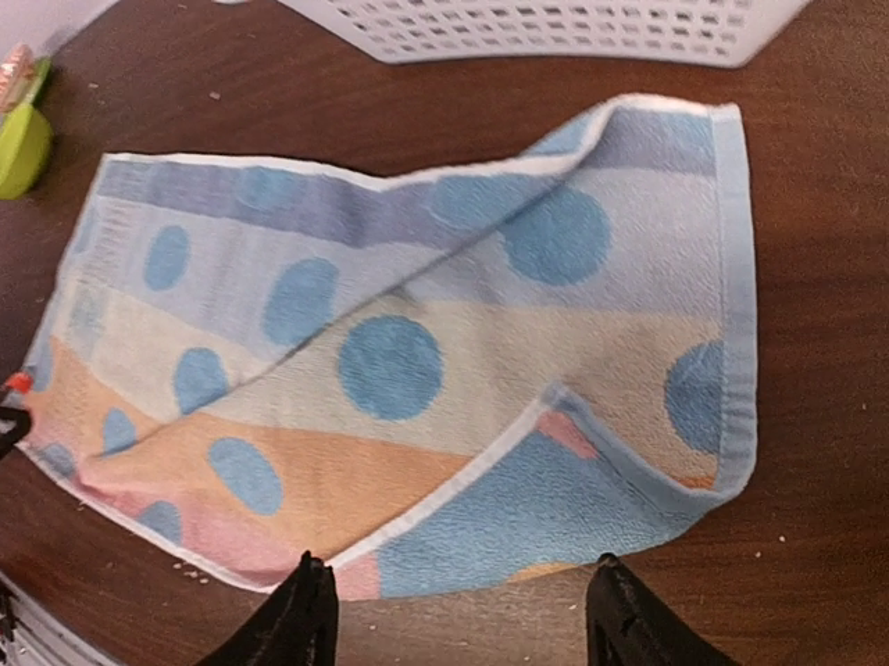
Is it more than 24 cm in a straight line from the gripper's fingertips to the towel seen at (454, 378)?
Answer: no
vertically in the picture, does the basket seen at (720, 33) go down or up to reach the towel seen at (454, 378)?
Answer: down
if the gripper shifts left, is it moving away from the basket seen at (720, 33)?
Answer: yes
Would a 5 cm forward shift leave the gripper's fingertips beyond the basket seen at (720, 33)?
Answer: no
